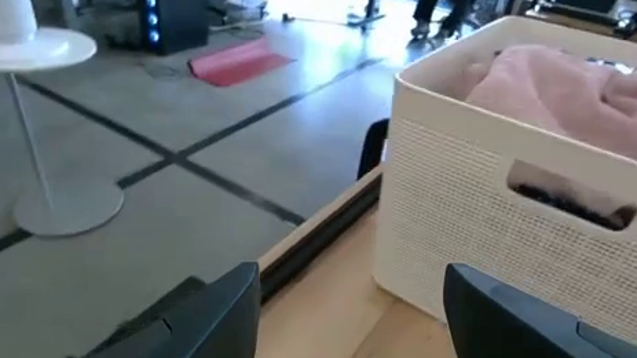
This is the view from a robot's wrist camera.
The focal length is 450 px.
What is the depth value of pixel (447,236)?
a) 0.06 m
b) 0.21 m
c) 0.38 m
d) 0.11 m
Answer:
c
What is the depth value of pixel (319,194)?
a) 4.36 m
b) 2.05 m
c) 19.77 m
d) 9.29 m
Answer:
b
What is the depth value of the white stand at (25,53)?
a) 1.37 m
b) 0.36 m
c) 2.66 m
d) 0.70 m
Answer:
a
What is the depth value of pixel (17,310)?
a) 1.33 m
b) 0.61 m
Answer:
a
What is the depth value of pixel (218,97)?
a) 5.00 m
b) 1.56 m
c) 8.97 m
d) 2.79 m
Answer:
d
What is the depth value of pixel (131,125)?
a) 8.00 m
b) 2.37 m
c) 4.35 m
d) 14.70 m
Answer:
b
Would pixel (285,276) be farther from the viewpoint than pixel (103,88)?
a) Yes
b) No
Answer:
b
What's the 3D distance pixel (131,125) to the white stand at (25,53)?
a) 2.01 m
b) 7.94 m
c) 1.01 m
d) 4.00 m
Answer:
c
